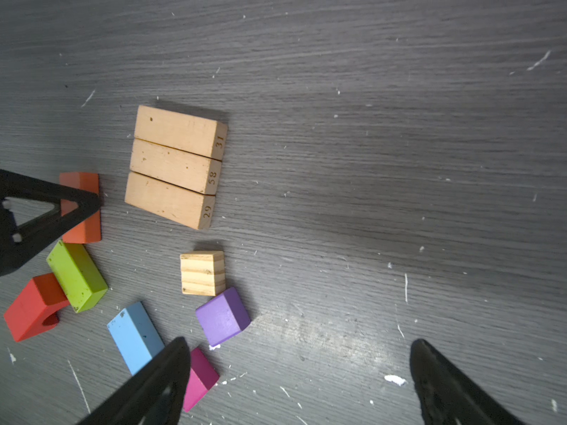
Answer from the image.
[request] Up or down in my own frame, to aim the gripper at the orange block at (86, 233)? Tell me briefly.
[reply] You'd move down.
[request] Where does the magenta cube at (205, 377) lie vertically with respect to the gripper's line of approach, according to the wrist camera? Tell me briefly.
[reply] About 0.100 m down.
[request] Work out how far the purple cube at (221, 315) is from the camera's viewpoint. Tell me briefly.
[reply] Maybe 0.171 m.
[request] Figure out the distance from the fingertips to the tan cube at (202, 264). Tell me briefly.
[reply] Estimated at 0.110 m.
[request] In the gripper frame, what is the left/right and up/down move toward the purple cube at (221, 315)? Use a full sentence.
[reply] The gripper should go 0.056 m to the left and 0.050 m down.
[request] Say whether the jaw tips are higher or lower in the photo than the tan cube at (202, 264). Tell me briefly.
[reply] In the photo, the jaw tips appear lower than the tan cube at (202, 264).
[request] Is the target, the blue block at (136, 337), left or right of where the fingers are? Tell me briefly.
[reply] Confirmed: left.
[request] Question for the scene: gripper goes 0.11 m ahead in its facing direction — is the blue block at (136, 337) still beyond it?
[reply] no
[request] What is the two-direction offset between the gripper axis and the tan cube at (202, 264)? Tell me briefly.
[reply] You'd move 0.071 m to the left and 0.023 m down.
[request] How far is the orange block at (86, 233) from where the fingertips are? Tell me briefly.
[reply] 0.228 m away.
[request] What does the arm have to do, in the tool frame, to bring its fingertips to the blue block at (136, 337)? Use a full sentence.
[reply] Shift 0.134 m to the left, 0.086 m down and 0.072 m forward.
